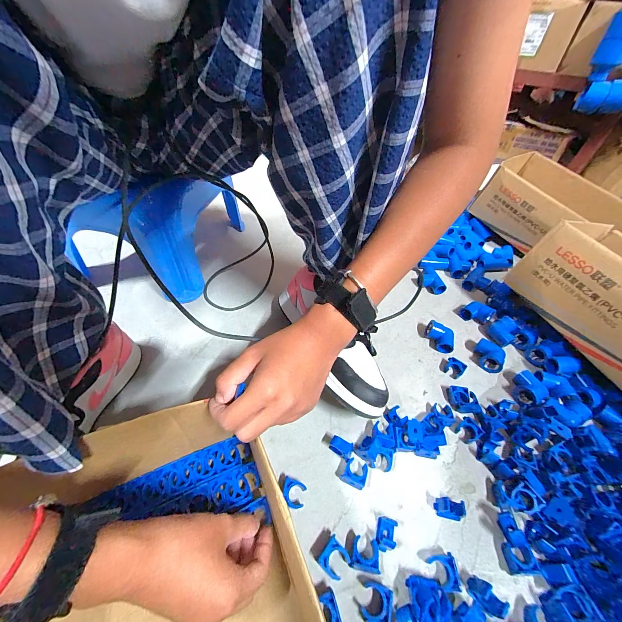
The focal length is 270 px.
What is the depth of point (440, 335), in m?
0.459
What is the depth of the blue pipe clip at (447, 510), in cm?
31.1
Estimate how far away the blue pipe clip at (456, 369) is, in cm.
44.2
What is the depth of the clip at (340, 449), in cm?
34.2
